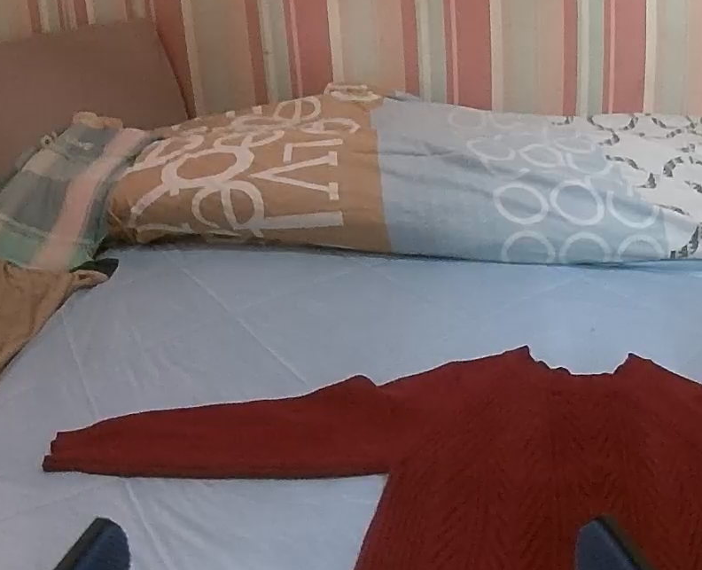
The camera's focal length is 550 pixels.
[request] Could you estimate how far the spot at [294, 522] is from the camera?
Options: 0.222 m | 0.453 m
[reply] 0.453 m
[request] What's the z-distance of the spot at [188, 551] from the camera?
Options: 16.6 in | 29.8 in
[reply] 16.6 in
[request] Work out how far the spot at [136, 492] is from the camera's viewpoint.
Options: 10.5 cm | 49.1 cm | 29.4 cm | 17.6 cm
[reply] 49.1 cm
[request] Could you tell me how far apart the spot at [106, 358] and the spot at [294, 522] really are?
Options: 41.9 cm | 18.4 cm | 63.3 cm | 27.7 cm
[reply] 41.9 cm
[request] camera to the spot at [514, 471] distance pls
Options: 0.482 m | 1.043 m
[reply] 0.482 m
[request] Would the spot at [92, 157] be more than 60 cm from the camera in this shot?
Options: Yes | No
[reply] Yes
